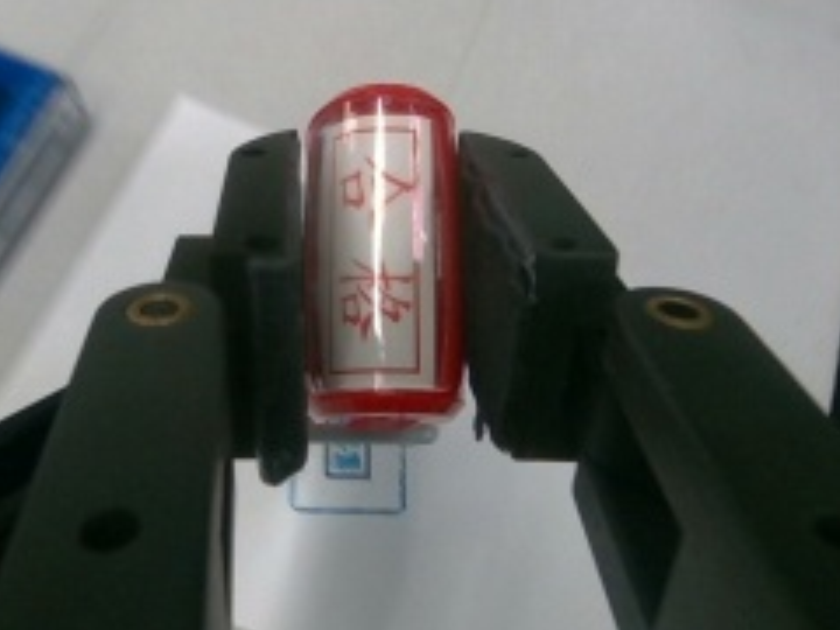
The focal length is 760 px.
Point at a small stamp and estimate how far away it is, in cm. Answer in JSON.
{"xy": [383, 260], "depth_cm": 10.1}
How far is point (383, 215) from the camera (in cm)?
10.2
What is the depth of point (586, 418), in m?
0.087
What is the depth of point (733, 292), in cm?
18.1
